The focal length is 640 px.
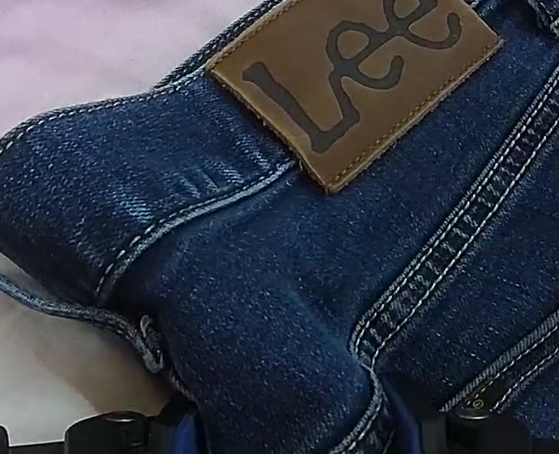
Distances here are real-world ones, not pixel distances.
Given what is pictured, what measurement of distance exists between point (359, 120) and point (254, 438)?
89 millimetres

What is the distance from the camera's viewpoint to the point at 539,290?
162mm

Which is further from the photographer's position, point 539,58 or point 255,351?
point 539,58

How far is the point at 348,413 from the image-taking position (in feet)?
0.421

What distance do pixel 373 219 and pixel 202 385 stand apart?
0.063 metres

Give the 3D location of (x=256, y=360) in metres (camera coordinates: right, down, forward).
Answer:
(-0.005, 0.028, 0.133)

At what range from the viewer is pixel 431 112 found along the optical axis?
175 millimetres

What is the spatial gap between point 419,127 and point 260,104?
0.146 feet

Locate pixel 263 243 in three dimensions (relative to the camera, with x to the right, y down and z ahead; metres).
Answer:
(-0.004, 0.004, 0.153)

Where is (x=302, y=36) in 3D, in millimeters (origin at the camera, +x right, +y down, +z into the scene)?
(6, -54, 176)

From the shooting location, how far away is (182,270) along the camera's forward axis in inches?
5.50

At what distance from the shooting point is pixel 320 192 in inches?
6.57

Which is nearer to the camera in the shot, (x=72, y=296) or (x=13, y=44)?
(x=72, y=296)

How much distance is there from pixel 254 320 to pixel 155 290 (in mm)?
22

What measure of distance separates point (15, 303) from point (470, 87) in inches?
5.35

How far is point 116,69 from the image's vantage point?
173mm

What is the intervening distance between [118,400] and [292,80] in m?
0.095

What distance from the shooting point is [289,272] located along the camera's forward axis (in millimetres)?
152

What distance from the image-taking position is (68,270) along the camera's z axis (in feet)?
0.446

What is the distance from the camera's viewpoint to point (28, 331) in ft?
0.454

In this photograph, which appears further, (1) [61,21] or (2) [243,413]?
(1) [61,21]
